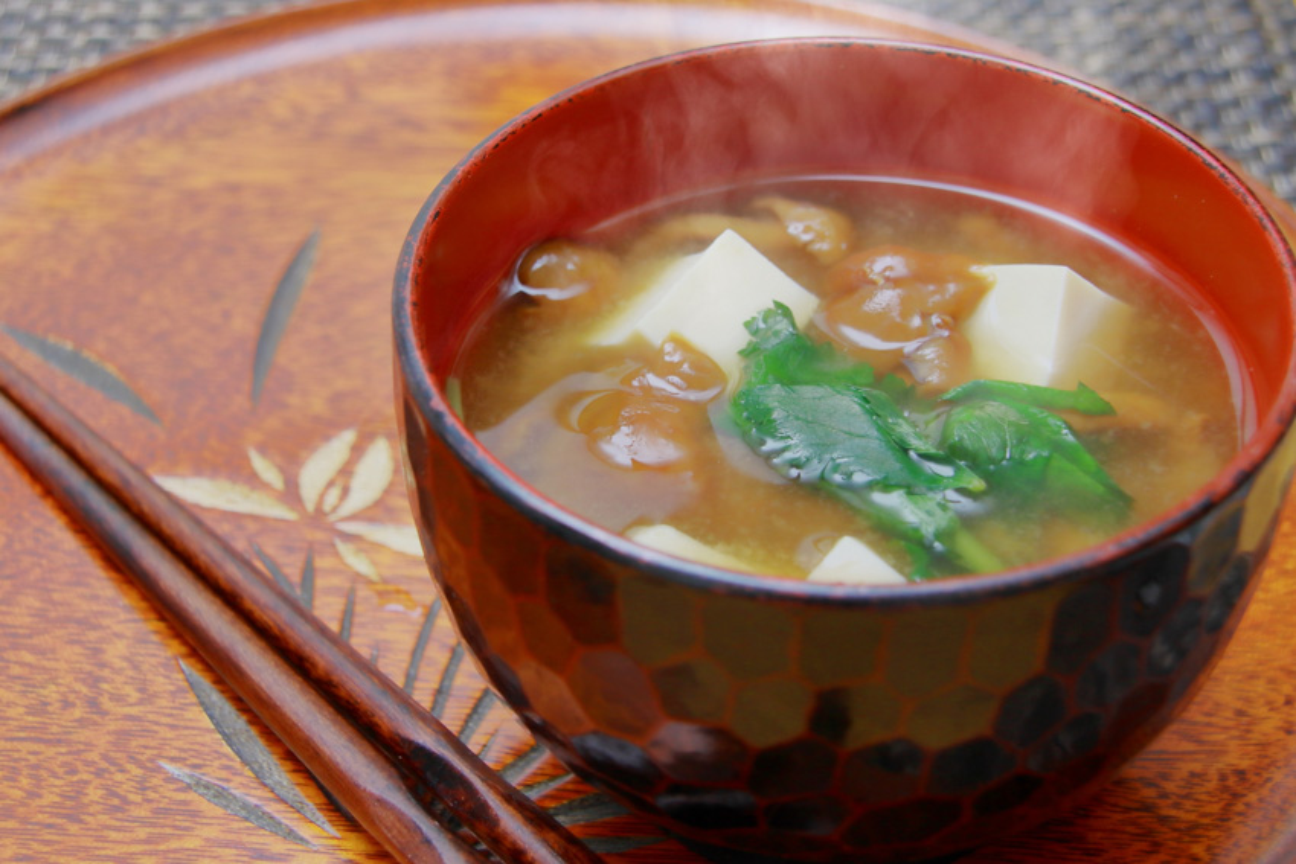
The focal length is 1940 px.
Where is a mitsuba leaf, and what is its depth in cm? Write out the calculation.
Location: (843, 439)
Opposite edges: (734, 406), (984, 485)
Size in pixels = √((984 - 734)² + (485 - 406)²) = 262 px
Physical size ≈ 3.0 cm
Depth = focal length · physical size / size in pixels = 1940 · 3.0 / 262 = 22.2 cm
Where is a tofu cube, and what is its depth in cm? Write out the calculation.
Location: (711, 302)
Opposite edges: (592, 339), (795, 281)
Size in pixels = √((795 - 592)² + (339 - 281)²) = 211 px
Physical size ≈ 2.7 cm
Depth = focal length · physical size / size in pixels = 1940 · 2.7 / 211 = 24.8 cm
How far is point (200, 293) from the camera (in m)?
0.289
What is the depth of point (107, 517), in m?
0.248
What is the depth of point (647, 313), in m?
0.252
